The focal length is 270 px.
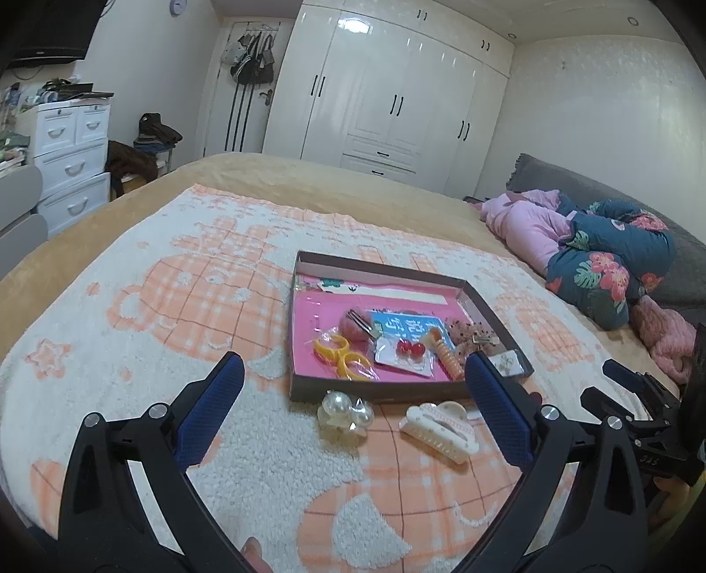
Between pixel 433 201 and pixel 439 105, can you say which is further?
pixel 439 105

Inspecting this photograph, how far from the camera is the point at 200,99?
7.638 ft

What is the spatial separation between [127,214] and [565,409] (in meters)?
0.857

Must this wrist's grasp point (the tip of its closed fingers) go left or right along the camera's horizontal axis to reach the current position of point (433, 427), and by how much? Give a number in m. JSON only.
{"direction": "right", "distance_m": 0.069}

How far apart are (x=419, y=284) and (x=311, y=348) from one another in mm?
242

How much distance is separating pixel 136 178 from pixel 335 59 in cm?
206.8

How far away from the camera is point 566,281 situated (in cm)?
65.9

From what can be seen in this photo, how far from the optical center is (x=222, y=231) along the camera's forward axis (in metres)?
0.459

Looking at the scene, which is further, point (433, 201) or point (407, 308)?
point (433, 201)

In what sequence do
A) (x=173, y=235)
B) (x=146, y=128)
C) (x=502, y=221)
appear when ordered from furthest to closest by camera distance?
(x=146, y=128)
(x=502, y=221)
(x=173, y=235)

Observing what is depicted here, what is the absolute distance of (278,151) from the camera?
241.1 cm

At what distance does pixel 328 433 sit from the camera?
0.200m

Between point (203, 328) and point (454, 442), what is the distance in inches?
10.72

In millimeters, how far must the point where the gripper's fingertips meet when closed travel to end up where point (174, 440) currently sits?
91

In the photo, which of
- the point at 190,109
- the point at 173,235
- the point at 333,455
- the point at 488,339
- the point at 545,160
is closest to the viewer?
the point at 333,455

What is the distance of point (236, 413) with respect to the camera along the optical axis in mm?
191

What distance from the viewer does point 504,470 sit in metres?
0.186

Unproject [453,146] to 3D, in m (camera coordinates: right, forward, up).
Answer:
(1.094, 2.555, 1.465)

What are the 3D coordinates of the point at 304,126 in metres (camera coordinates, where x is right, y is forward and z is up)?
(-0.473, 2.318, 1.502)

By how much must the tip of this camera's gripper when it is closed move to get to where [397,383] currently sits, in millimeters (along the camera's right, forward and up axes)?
(40, 97, -56)

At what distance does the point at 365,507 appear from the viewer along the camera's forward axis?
0.480ft

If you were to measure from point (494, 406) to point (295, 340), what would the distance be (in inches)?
9.37

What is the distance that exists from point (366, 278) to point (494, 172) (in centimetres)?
283.4

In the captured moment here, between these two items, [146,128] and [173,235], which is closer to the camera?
[173,235]

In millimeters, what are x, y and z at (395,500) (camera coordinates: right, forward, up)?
(32, 155, -168)

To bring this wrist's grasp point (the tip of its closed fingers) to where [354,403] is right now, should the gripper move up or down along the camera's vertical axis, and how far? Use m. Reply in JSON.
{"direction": "down", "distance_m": 0.065}

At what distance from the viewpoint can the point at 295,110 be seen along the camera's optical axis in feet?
7.278
